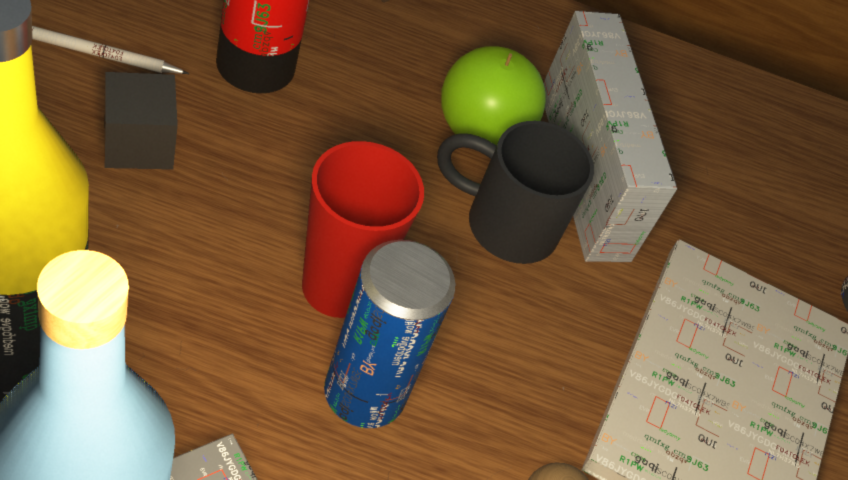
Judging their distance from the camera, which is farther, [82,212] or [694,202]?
[694,202]

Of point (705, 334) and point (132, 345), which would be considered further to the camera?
point (705, 334)

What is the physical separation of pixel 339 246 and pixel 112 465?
0.271 metres

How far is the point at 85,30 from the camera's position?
0.887 meters

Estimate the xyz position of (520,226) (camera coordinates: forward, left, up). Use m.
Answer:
(0.816, -0.066, 0.009)

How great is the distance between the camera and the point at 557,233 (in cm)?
83.2

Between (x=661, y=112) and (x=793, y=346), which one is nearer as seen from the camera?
(x=793, y=346)

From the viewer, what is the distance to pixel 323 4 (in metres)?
0.962

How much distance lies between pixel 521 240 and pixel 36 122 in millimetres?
387

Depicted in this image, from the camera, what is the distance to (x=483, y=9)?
100.3cm

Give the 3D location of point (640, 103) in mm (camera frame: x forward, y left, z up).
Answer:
(846, -153, 97)

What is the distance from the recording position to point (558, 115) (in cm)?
91.9

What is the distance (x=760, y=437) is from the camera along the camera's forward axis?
78.6 centimetres

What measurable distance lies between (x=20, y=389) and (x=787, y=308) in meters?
0.571

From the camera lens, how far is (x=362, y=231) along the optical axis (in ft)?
2.283

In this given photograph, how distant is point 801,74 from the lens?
1253 millimetres

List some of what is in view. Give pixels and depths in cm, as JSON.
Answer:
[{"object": "pen", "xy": [104, 51], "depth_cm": 86.8}, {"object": "cup", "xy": [359, 198], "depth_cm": 76.7}]

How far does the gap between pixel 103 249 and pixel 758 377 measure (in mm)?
447
